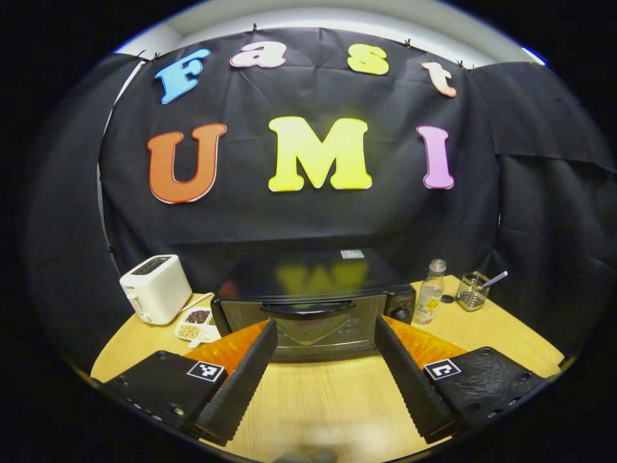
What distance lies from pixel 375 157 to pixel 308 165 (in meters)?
0.229

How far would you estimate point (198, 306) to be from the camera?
1.750 ft

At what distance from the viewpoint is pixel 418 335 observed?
99mm

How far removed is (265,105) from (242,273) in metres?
0.601

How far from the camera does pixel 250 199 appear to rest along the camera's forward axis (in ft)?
2.011

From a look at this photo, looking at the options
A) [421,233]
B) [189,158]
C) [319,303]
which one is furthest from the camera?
[421,233]

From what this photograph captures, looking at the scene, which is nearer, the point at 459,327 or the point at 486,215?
the point at 459,327

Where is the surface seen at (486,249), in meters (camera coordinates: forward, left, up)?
(0.718, -0.857, -0.096)

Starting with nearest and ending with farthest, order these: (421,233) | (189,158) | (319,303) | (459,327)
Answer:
(319,303) → (459,327) → (189,158) → (421,233)

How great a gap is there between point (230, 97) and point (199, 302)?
0.788 metres

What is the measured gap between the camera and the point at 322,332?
0.300m

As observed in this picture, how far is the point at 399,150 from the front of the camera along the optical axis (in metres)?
0.616

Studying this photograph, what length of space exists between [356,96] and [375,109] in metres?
0.091

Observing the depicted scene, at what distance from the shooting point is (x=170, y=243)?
23.83 inches

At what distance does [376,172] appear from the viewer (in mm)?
635

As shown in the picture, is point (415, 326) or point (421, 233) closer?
point (415, 326)

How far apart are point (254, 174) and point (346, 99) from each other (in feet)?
1.446

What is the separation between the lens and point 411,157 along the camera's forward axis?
0.612 m

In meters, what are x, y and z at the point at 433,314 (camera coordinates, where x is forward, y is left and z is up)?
(0.373, -0.283, -0.216)

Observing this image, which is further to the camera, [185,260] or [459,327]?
[185,260]

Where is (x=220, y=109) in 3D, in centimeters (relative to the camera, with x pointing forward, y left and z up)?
(54.8, 31.7, 47.7)

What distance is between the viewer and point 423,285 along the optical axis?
39.6 centimetres

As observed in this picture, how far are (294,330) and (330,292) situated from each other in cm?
10.0
